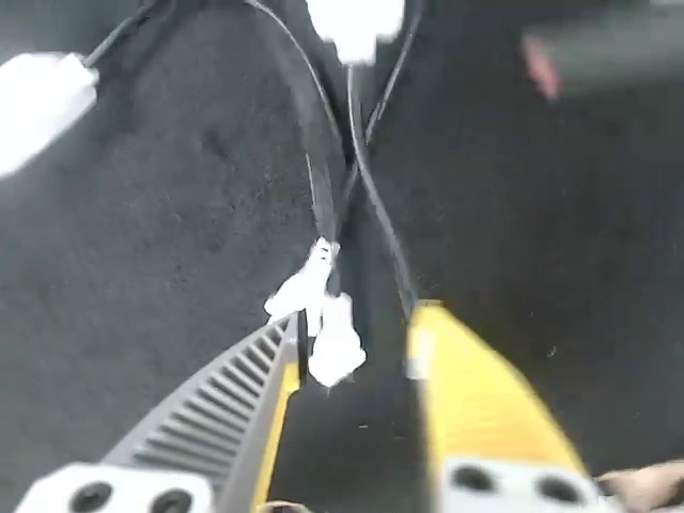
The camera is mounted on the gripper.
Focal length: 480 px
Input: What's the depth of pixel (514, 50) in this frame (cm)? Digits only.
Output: 17.1
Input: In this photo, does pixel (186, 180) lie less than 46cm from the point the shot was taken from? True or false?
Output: true
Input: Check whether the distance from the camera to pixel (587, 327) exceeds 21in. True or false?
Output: false
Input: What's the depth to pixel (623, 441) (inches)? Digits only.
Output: 9.6
